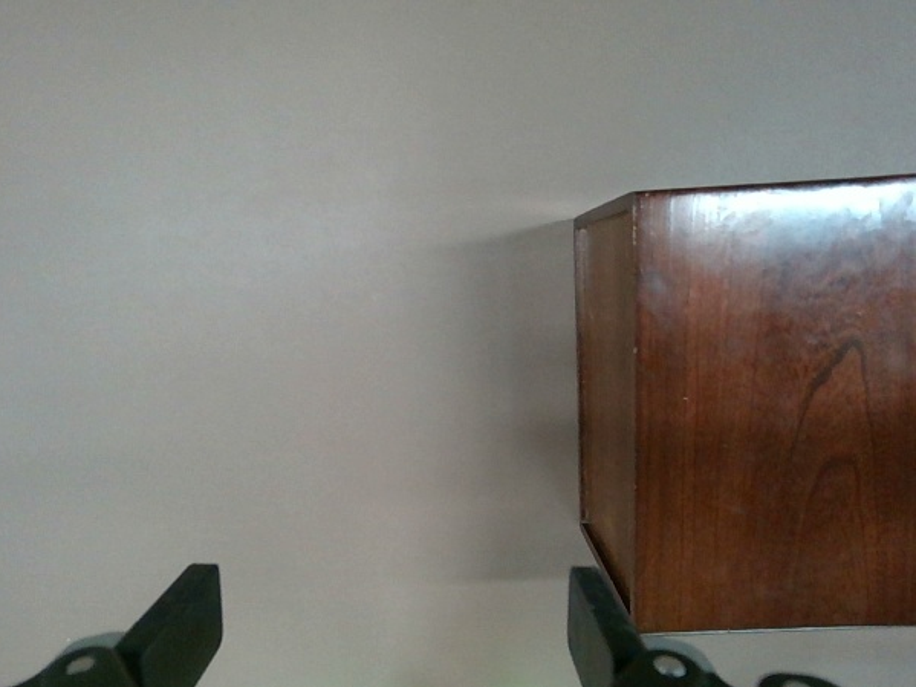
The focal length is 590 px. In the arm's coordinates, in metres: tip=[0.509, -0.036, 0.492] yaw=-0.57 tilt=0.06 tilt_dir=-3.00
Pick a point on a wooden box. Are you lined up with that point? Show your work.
Wooden box: pixel (748, 312)
Going straight down, the gripper lands at: (442, 373)
Gap right in the picture ~ 0.227 m
Gap up in the picture ~ 0.070 m
Picture right, in the arm's axes = (cos(yaw), sin(yaw)) = (cos(-0.57), sin(-0.57)) = (0.842, -0.540)
Picture up, in the arm's axes = (-sin(yaw), cos(yaw)) = (0.540, 0.842)
Move = gap right * picture right + gap up * picture up = 0.227 * (0.842, -0.540) + 0.070 * (0.540, 0.842) = (0.229, -0.064) m
New position = tip + move = (0.509, -0.036) + (0.229, -0.064) = (0.738, -0.100) m
Length of the move = sqrt(0.229**2 + (-0.064)**2) = 0.238 m
Lined up (within 0.02 m)? 0.238 >= 0.02, so no
